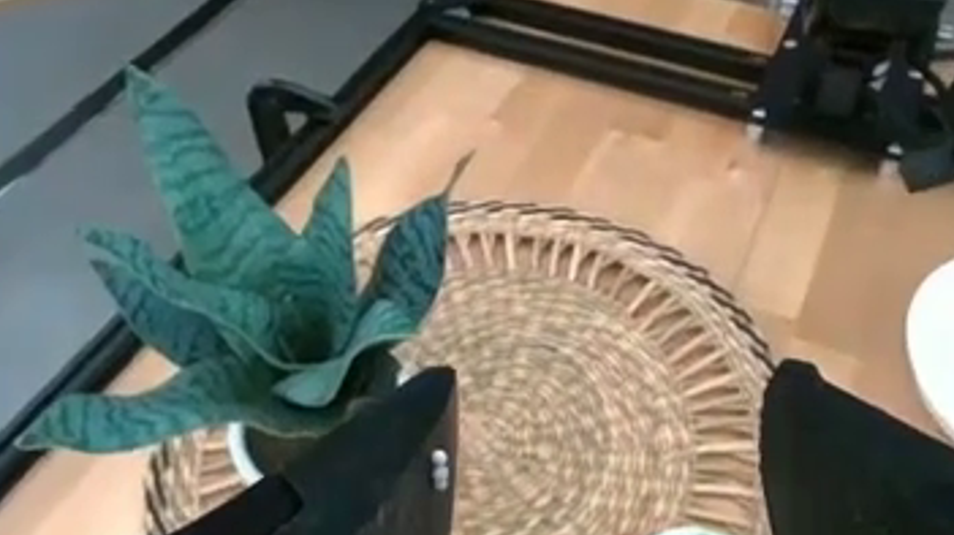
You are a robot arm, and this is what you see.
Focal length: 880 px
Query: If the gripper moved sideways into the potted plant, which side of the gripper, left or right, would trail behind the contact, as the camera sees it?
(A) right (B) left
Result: A
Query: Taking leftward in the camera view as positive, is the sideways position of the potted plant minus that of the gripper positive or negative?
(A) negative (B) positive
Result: B
